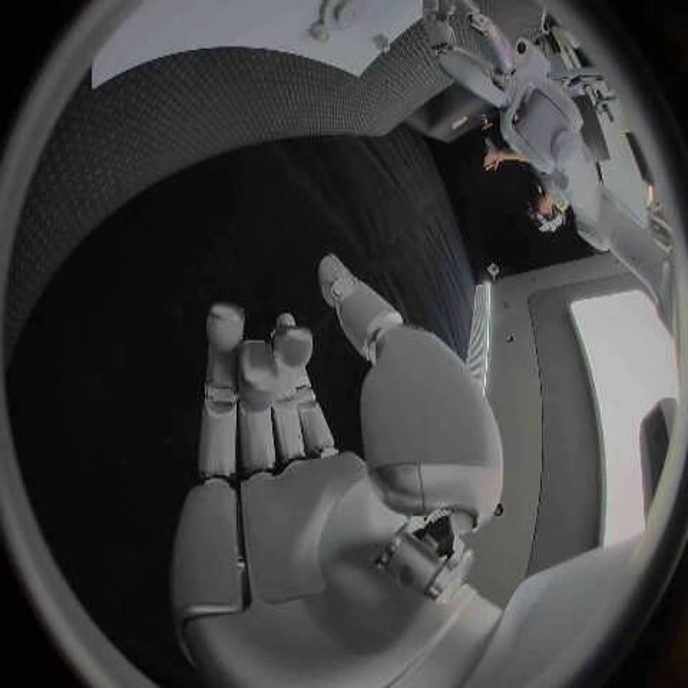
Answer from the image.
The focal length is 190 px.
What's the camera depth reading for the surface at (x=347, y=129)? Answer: 403 millimetres
